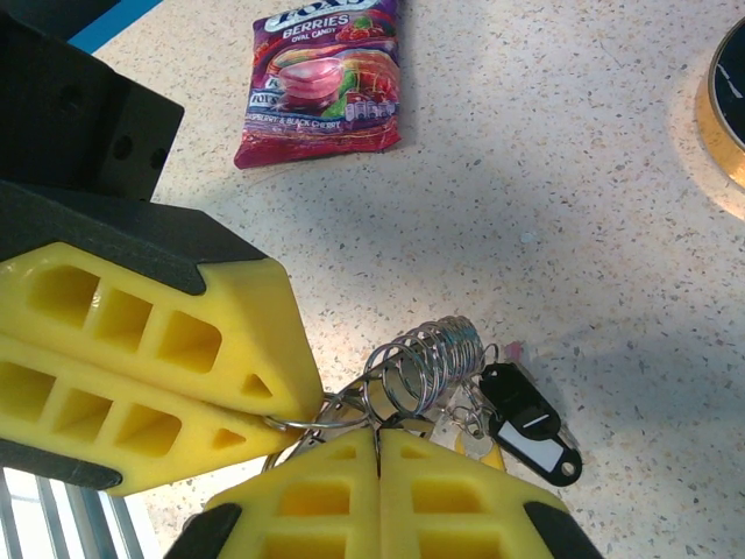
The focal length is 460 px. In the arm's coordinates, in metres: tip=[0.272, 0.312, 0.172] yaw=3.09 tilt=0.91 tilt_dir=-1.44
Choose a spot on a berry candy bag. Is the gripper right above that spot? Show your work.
Berry candy bag: pixel (324, 80)
Spot straight below the gripper: (454, 475)
Gap right in the picture ≈ -0.069 m
Gap up in the picture ≈ 0.265 m
Picture right, in the arm's axes = (cos(yaw), sin(yaw)) = (cos(3.09), sin(3.09)) = (-0.999, 0.052)
Picture up, in the arm's axes = (-sin(yaw), cos(yaw)) = (-0.052, -0.999)
Move = gap right × picture right + gap up × picture up = -0.069 × (-0.999, 0.052) + 0.265 × (-0.052, -0.999) = (0.055, -0.268) m
Target = tip + move = (0.272, 0.312) + (0.055, -0.268) = (0.327, 0.044) m
Distance to move = √(0.055² + (-0.268)²) = 0.274 m
Lined up (within 0.02 m)? 0.274 ≥ 0.02, so no
